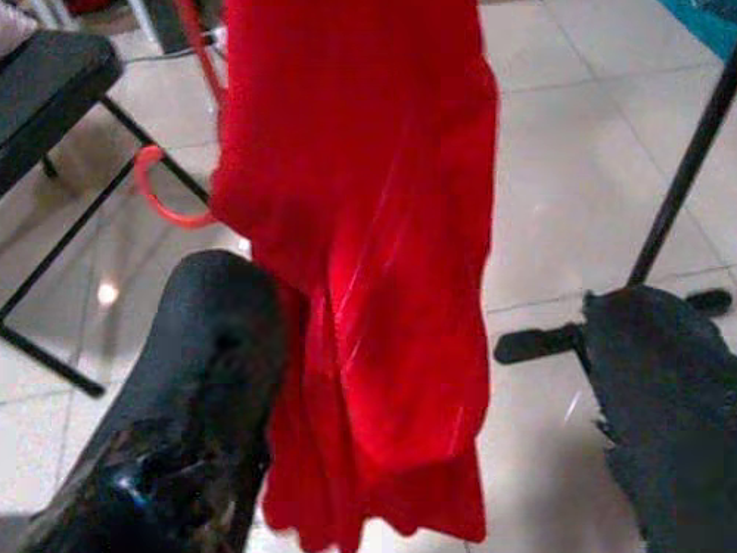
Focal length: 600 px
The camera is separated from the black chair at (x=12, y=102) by 81.9 cm.
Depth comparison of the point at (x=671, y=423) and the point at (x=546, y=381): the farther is the point at (x=546, y=381).
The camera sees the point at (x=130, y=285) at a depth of 109.3 cm.
